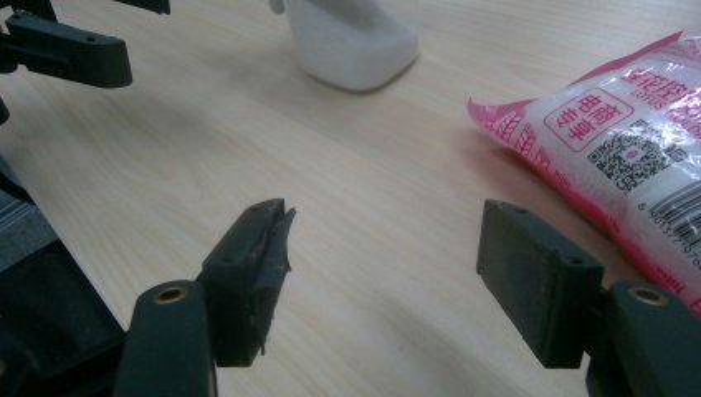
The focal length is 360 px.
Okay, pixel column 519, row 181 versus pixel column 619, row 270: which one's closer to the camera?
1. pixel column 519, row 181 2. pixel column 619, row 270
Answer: 2
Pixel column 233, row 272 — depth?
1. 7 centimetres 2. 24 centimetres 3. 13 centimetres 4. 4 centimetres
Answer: 1
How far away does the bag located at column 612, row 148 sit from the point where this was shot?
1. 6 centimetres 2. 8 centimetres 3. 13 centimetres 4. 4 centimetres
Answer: 3
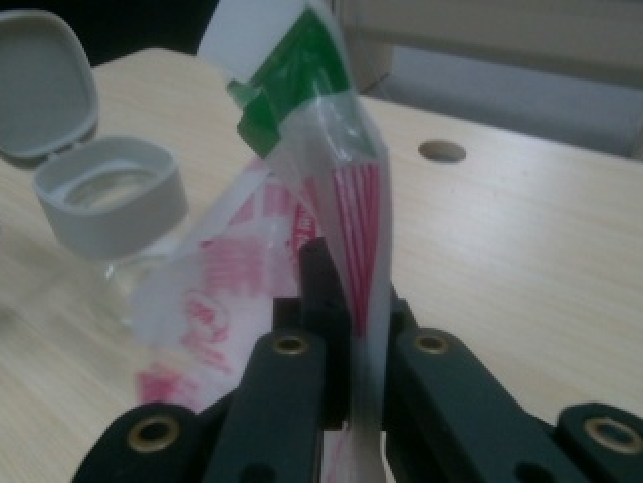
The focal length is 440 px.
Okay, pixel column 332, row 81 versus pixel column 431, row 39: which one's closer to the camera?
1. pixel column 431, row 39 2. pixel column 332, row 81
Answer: 2
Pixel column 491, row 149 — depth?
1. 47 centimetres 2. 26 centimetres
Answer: 1
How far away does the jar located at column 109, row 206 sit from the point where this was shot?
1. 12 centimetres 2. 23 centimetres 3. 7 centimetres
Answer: 2
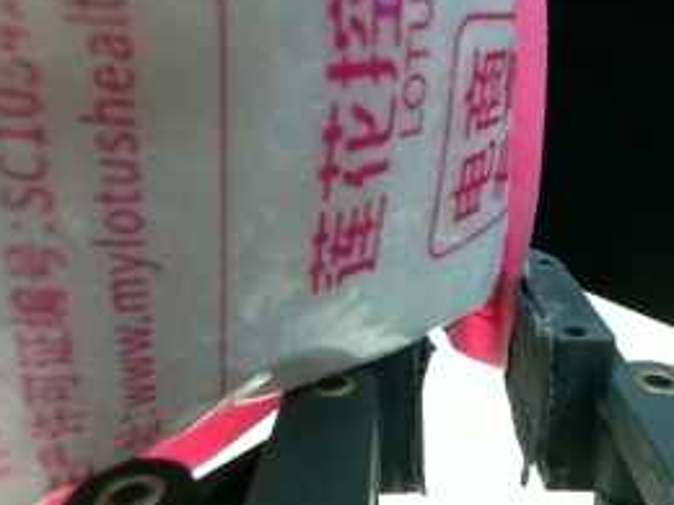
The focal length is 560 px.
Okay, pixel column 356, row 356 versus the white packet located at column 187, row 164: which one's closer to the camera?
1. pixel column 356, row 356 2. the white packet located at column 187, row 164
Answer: 2
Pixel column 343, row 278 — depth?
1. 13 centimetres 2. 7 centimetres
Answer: 2
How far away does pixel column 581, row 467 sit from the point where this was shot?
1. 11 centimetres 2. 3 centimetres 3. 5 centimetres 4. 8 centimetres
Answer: 4
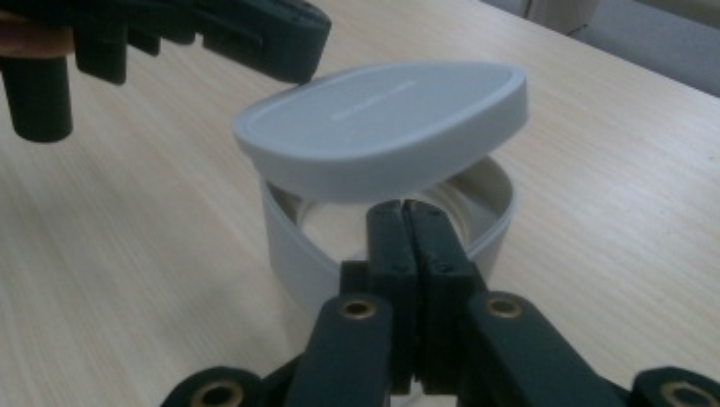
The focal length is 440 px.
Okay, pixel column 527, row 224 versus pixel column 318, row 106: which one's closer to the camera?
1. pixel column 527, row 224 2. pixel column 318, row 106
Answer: 2
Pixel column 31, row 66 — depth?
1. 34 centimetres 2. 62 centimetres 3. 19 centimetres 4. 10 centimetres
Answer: 3
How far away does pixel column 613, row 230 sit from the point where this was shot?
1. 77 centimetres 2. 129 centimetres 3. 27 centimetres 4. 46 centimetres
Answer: 3
